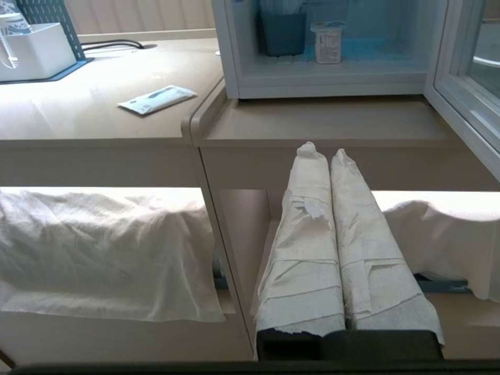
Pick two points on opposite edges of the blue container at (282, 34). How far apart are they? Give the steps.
True span ≈ 8.7 cm
Edges: (260, 35), (305, 34)
Apparent span = sqrt((305 - 260)^2 + (35 - 34)^2) = 45 px
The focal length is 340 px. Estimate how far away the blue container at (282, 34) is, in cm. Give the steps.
Distance = focal length * true span / apparent span = 340 * 8.7 / 45 = 65.7 cm
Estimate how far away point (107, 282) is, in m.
0.903
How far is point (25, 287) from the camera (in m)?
0.931
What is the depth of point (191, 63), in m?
0.869
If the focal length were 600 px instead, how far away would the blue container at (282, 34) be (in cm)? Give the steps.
Distance = focal length * true span / apparent span = 600 * 8.7 / 45 = 116.0 cm
